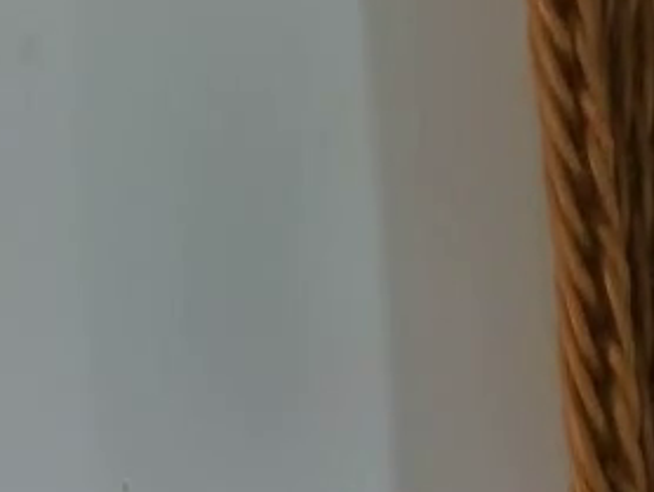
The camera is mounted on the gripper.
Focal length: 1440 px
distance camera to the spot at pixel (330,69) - 35 cm
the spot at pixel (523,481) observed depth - 33 cm
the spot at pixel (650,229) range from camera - 33 cm
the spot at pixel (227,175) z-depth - 34 cm
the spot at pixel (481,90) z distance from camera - 35 cm
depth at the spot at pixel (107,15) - 34 cm
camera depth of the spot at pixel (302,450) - 33 cm
